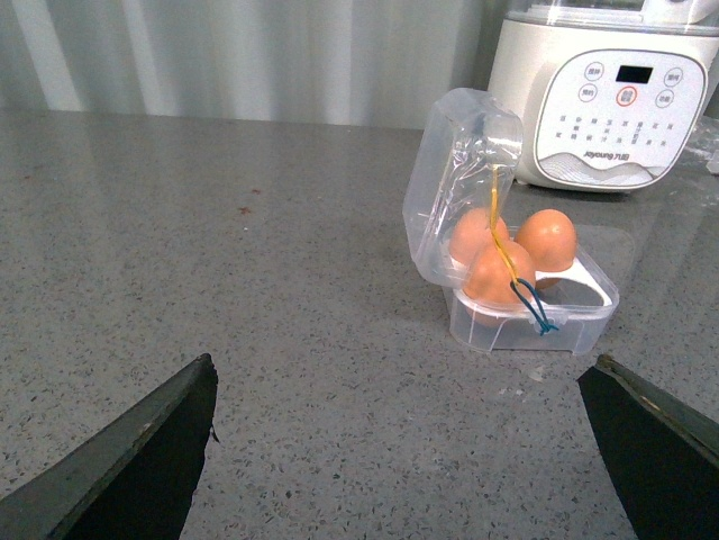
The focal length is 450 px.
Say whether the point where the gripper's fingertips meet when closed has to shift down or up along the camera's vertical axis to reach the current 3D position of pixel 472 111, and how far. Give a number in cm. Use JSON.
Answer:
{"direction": "up", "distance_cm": 10.0}

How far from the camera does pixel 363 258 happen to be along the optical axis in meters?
0.36

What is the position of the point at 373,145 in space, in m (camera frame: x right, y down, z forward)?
(0.021, -0.192, 0.656)

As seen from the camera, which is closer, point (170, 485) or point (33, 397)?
point (170, 485)

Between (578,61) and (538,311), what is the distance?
0.29 metres

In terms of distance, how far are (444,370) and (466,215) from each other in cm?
8.9

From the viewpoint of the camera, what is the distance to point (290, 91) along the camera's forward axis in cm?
70.5

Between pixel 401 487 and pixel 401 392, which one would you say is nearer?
pixel 401 487

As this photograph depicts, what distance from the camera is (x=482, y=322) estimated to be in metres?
0.26

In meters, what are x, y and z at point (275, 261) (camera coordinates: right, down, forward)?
(-0.065, -0.012, 0.352)

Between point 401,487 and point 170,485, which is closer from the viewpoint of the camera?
point 170,485

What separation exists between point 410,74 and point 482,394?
22.90 inches

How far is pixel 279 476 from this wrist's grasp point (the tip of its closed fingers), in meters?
0.12

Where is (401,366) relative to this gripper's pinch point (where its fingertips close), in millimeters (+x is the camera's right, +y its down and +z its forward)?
(15, 29, 154)

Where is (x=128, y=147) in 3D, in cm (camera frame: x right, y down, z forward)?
(-30.6, -17.1, 59.2)

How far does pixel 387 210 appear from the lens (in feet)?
1.46

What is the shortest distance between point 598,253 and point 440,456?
0.28 m

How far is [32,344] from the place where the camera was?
26.0 cm

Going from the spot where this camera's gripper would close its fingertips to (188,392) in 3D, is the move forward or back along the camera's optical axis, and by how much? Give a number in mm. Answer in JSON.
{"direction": "back", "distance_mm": 17}

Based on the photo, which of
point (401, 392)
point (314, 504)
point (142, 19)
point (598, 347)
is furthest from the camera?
point (142, 19)

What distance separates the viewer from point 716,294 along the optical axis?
13.44 inches

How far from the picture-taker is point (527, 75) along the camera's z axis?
0.46 meters

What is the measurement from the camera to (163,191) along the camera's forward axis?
1.515 ft

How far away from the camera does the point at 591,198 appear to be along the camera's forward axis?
0.51 metres

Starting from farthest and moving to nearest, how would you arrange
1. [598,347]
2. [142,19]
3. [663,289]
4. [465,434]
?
[142,19] → [663,289] → [598,347] → [465,434]

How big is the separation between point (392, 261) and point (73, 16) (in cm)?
65.3

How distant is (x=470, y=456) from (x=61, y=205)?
1.405 ft
